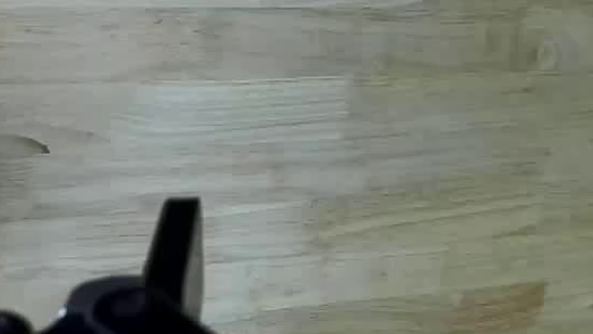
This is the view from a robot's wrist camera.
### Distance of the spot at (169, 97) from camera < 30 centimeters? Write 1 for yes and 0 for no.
0

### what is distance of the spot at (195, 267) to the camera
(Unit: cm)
14.0 centimeters

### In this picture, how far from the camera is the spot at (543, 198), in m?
0.697 meters

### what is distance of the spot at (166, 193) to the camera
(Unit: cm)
58.5 centimeters

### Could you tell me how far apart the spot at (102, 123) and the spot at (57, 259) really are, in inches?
4.4 inches

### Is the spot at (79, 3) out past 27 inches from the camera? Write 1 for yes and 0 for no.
0

